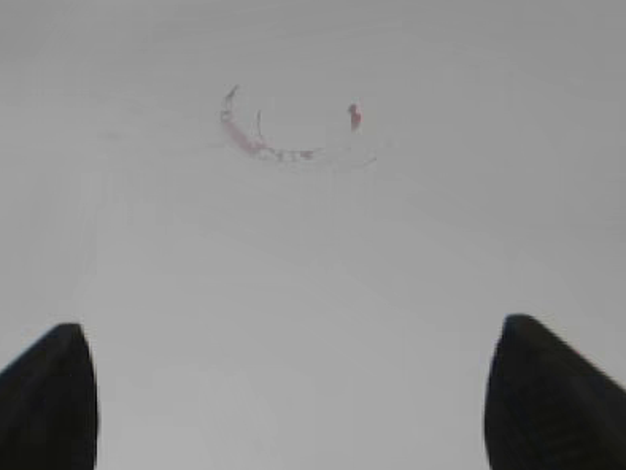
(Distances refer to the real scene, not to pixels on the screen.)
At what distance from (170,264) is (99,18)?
20.9 cm

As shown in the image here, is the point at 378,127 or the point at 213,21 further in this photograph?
the point at 213,21

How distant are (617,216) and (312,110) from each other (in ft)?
0.584

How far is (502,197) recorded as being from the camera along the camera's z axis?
417 millimetres

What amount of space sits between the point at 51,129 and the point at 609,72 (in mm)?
334

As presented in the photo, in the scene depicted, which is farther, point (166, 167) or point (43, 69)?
point (43, 69)

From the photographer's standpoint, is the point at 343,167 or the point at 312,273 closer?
the point at 312,273

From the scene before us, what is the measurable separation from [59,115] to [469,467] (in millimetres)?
301

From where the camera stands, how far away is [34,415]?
0.094 m

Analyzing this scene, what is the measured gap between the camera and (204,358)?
361mm

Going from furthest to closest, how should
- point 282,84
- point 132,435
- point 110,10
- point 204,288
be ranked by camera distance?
point 110,10 > point 282,84 > point 204,288 > point 132,435

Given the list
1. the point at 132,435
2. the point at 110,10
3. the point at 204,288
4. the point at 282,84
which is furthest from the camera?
the point at 110,10

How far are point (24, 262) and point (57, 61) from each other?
15.4cm

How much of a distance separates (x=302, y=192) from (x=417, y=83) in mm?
110

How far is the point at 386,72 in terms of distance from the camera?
47.8 cm

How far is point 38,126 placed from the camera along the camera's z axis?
453 mm

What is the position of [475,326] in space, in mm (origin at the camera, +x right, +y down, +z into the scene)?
(77, 43, 370)

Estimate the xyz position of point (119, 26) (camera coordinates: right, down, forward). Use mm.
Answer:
(-126, -137, 507)

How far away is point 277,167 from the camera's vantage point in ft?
1.417

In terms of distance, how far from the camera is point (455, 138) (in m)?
0.444

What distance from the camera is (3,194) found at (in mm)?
422

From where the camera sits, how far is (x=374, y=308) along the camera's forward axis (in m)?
0.377

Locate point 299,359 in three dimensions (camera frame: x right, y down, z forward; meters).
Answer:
(-0.006, 0.058, 0.361)
